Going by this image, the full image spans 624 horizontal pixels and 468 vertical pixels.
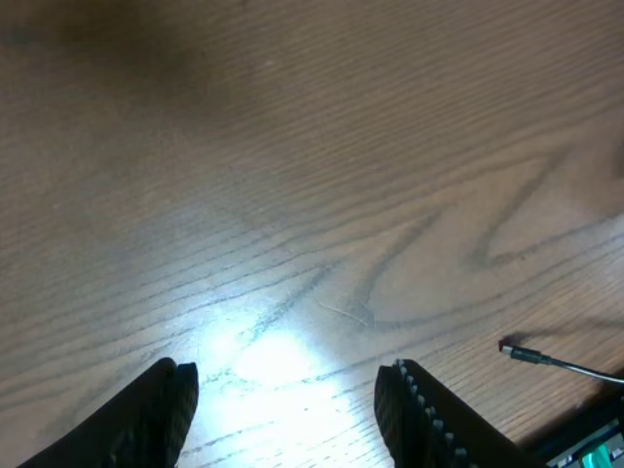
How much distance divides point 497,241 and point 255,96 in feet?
0.64

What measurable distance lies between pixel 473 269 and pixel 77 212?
0.26 m

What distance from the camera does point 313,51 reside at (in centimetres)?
25.2

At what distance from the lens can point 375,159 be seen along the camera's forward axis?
0.27 metres

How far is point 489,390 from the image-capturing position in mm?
322

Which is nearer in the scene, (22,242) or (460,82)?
(22,242)

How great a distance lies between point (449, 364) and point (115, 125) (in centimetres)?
27.0

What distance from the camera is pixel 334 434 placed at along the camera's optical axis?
0.29 meters

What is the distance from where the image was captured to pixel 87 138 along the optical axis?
8.71 inches

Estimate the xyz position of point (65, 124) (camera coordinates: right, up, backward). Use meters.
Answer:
(-0.132, 0.059, -0.217)

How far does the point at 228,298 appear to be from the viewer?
25.5 centimetres

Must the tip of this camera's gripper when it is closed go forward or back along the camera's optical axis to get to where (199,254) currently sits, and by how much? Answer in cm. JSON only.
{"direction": "forward", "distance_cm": 15.2}

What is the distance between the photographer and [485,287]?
1.014 feet

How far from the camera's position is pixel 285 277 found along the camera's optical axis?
264 millimetres

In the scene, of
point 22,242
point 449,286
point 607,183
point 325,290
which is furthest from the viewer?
point 607,183

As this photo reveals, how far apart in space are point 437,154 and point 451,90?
4.2 cm

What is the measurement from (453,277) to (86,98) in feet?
0.84

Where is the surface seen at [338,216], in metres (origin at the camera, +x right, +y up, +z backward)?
(0.016, 0.011, -0.269)

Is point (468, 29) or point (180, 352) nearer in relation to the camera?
point (180, 352)

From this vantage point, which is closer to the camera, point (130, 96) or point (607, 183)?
point (130, 96)

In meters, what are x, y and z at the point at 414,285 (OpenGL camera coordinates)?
(0.069, -0.035, -0.292)

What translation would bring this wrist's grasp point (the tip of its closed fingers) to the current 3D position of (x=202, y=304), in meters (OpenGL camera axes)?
(-0.060, -0.009, -0.156)

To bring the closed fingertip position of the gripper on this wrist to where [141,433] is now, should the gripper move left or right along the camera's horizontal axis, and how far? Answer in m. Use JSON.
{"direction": "left", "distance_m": 0.023}

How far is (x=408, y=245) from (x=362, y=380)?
0.10 m

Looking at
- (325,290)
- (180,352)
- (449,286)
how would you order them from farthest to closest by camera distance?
(449,286) > (325,290) > (180,352)

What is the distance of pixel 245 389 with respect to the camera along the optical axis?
0.870 feet

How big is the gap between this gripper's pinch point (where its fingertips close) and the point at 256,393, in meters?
0.19
